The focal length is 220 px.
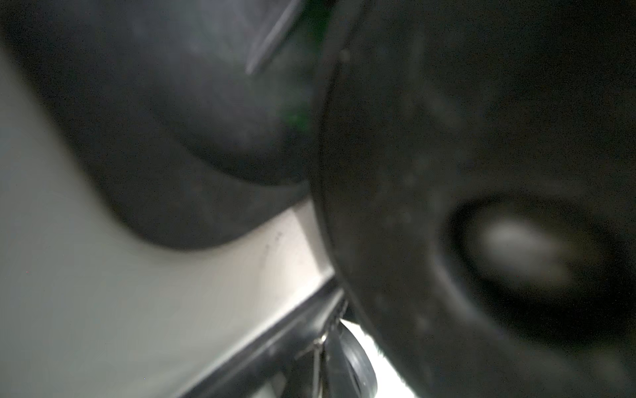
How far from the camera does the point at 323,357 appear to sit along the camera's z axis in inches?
2.73

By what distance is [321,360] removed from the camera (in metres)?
0.069

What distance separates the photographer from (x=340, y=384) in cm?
6.0

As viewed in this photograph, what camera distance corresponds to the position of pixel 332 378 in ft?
0.204

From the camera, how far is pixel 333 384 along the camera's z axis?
2.38 inches
